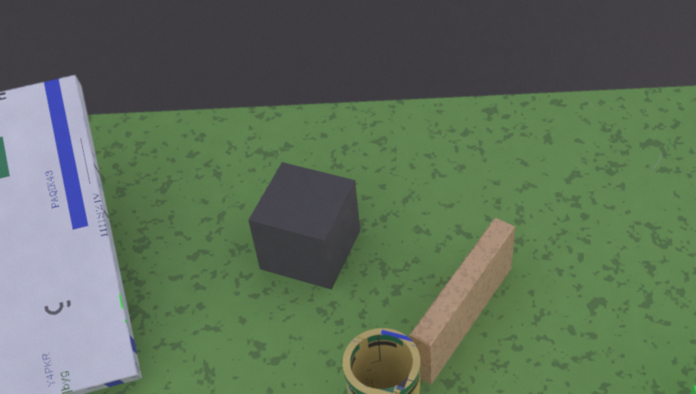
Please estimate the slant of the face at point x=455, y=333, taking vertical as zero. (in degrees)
0°
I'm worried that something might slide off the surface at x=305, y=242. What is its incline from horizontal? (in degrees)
90°
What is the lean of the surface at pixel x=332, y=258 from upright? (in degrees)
0°
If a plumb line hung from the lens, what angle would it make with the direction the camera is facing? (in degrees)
41°
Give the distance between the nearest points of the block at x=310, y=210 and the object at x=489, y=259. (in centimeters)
6.0 centimetres
